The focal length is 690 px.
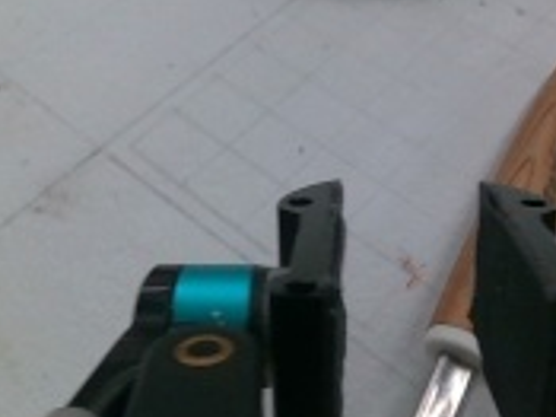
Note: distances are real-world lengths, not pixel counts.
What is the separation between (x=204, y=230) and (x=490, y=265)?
0.120 metres

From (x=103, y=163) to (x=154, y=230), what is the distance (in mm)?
31

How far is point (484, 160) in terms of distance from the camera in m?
0.213

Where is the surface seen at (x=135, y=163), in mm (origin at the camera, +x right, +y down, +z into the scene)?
(-44, -14, 220)

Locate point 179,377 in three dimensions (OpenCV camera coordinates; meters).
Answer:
(-0.009, 0.016, 0.067)

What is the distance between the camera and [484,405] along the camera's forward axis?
17.1 centimetres

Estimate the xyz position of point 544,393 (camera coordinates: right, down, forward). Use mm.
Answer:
(30, 21, 75)

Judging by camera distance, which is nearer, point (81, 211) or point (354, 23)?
point (81, 211)

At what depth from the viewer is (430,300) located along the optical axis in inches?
7.39

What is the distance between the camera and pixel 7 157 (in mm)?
224

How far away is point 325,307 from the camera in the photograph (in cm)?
7.5

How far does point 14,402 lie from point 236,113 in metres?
0.109

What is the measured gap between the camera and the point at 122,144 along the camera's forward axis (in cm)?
22.5

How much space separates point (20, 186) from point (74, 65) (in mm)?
52

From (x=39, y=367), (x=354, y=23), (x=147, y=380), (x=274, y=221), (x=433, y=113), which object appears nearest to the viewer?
(x=147, y=380)

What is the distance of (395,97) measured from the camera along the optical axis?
23.0cm

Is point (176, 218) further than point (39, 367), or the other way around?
point (176, 218)

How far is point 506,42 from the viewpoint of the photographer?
0.243 metres

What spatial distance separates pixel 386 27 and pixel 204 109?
74 millimetres

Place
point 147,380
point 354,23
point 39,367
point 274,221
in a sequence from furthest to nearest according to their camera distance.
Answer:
point 354,23 > point 274,221 > point 39,367 > point 147,380

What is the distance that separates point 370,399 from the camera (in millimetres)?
173

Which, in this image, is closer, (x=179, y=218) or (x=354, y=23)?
(x=179, y=218)
